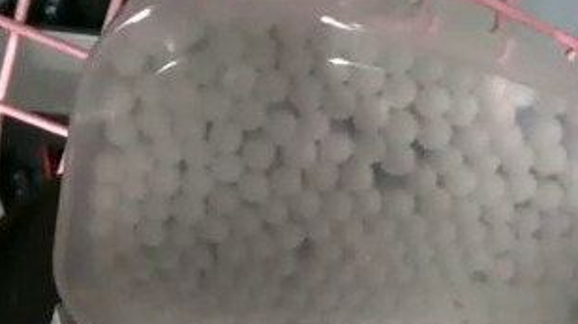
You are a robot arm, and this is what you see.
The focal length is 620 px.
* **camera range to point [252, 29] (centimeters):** 8.0
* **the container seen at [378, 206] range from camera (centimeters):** 9.0
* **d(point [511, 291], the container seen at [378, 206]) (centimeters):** 2.9
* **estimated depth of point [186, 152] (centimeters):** 8.5
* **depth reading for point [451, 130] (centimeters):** 8.6
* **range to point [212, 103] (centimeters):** 8.3
